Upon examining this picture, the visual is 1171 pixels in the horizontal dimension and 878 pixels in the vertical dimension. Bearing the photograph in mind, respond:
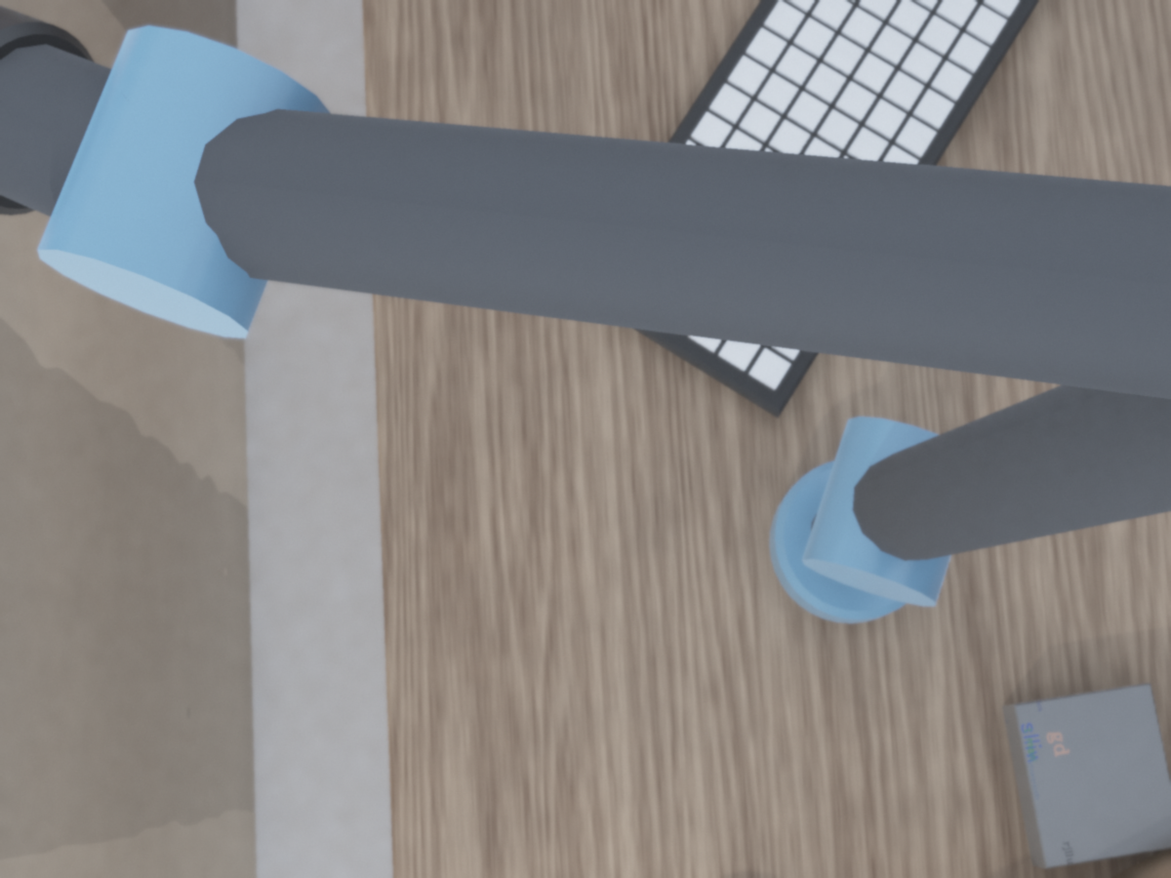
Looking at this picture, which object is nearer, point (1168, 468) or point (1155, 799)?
point (1168, 468)

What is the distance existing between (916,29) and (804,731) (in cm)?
38.5

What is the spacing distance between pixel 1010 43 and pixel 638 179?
24.27 inches

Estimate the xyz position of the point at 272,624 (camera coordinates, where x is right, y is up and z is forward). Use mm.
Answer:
(-307, -182, 1804)

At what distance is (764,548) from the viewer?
974mm

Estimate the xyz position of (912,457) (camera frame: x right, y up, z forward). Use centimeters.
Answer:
(13.2, -0.7, 74.4)

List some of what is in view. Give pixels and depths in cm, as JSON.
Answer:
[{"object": "box", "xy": [1091, 776], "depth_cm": 92.8}]

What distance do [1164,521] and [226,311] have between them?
0.625 m

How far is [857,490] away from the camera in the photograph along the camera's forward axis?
32.02 inches

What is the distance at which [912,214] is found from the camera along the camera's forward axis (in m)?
0.424

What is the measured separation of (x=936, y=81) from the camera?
1.001 m

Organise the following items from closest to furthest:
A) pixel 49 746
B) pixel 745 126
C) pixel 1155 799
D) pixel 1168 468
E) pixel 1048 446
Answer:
pixel 1168 468 < pixel 1048 446 < pixel 1155 799 < pixel 745 126 < pixel 49 746

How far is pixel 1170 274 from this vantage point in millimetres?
400

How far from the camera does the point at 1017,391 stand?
990 millimetres

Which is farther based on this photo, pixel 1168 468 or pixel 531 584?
pixel 531 584

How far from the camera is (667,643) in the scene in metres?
0.966

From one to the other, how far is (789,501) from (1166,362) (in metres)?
0.541

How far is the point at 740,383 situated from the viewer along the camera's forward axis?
0.975m
